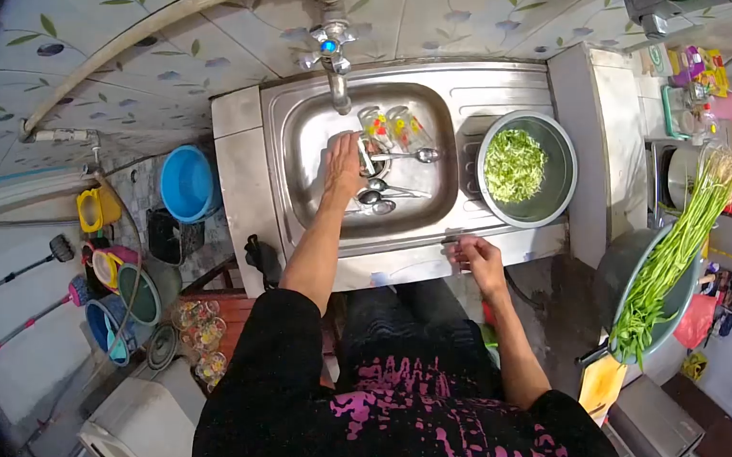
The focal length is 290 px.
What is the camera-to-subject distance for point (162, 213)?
1164mm

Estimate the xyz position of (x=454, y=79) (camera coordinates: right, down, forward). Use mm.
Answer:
(185, -323, 553)

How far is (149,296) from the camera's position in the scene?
3.847 ft

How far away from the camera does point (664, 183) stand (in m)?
0.568

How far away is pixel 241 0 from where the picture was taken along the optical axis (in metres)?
0.238

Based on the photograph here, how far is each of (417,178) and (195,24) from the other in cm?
59.0

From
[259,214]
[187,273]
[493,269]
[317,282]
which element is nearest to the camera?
[317,282]

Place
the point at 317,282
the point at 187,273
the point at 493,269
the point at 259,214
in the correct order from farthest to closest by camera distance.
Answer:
the point at 187,273, the point at 259,214, the point at 493,269, the point at 317,282

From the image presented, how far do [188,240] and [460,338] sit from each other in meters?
1.241

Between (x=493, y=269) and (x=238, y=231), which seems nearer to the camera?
(x=493, y=269)

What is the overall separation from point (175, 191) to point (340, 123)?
2.893 feet

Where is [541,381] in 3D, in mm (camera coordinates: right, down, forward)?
(266, 246, 354)

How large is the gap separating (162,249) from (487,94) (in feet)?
5.035

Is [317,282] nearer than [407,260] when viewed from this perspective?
Yes

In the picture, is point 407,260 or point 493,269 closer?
point 493,269

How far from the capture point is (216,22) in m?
0.271

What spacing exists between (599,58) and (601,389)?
83.7cm

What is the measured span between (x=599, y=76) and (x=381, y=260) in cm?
62.1

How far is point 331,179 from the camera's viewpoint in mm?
603

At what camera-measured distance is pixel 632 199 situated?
1.409 ft

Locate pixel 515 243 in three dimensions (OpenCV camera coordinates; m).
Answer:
(0.356, 0.039, 0.641)

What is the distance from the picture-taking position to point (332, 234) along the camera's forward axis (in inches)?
19.39

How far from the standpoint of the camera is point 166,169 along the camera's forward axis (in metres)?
1.045
